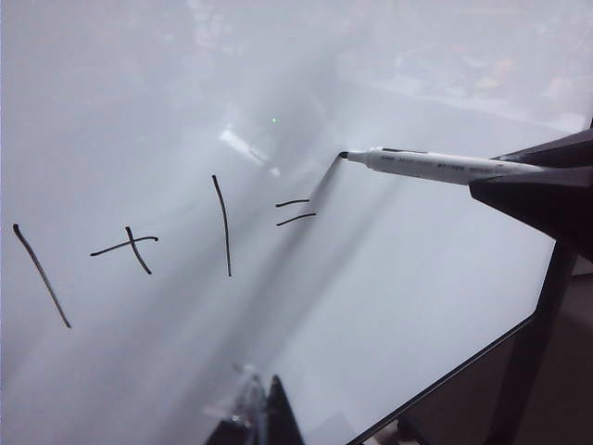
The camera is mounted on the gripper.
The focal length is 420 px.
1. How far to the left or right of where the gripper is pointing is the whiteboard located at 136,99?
7.1cm left
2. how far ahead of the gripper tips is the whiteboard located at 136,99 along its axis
~13.7cm
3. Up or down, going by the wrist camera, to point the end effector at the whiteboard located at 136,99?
Up
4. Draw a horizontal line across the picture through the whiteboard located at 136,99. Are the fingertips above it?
No
